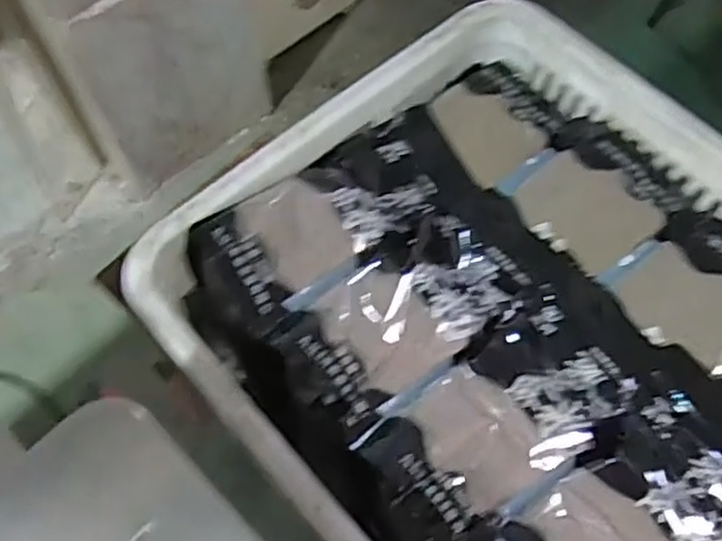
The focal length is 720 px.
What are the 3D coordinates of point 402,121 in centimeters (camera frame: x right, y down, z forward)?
(3.7, -13.1, 63.5)

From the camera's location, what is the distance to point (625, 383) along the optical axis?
0.526 m

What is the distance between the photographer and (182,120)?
1.347 m

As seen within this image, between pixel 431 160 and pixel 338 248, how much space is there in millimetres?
148

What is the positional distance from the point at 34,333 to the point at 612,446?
1093 millimetres

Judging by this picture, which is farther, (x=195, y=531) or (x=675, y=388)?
(x=675, y=388)

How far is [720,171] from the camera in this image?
0.574 metres

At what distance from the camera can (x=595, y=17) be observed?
1.538 m

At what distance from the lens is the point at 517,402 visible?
0.483m

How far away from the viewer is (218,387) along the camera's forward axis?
484mm

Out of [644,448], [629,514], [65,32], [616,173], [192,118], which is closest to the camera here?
[629,514]

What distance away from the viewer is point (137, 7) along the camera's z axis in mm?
1064

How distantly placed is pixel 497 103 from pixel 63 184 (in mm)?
1025

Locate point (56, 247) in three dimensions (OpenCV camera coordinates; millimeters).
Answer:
(-577, -44, 1374)

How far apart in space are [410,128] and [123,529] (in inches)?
16.32

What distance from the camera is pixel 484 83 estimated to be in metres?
0.642

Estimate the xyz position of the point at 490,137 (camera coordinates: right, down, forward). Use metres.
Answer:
(0.113, -0.116, 0.631)

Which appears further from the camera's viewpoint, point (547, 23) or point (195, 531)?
point (547, 23)

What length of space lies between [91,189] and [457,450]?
112.6cm

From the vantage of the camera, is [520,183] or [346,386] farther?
[520,183]

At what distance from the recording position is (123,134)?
1250 millimetres

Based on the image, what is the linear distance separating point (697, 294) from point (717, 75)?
3.982 ft

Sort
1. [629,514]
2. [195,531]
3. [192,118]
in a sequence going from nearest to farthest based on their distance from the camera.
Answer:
[195,531], [629,514], [192,118]
